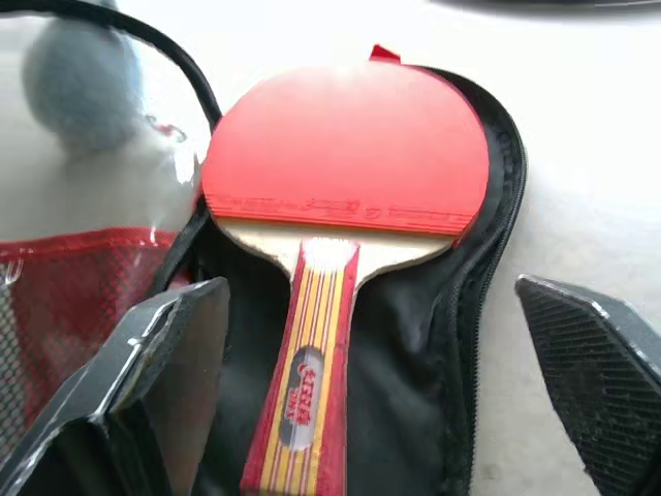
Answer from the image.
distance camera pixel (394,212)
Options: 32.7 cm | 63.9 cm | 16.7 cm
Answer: 16.7 cm
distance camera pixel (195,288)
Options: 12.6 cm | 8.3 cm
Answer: 8.3 cm
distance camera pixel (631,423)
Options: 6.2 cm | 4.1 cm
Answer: 6.2 cm
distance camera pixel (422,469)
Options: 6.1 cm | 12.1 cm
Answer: 12.1 cm
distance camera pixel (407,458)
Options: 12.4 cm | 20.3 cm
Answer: 12.4 cm
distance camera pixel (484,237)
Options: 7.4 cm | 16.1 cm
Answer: 16.1 cm
